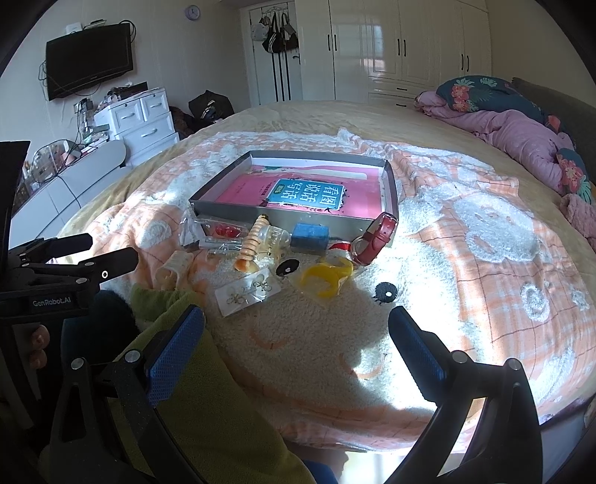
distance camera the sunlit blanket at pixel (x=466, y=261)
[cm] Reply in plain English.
Looking through the camera, the sunlit blanket at pixel (x=466, y=261) is about 22.9 cm away.

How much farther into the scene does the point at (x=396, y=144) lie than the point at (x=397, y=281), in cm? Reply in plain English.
Depth-wise, the point at (x=396, y=144) exceeds the point at (x=397, y=281) by 36.2 cm.

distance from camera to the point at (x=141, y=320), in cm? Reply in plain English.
The point at (x=141, y=320) appears at a camera distance of 20.1 cm.

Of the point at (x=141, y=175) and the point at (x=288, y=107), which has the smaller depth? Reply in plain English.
In the comparison between the point at (x=141, y=175) and the point at (x=288, y=107), the closer to the camera is the point at (x=141, y=175).

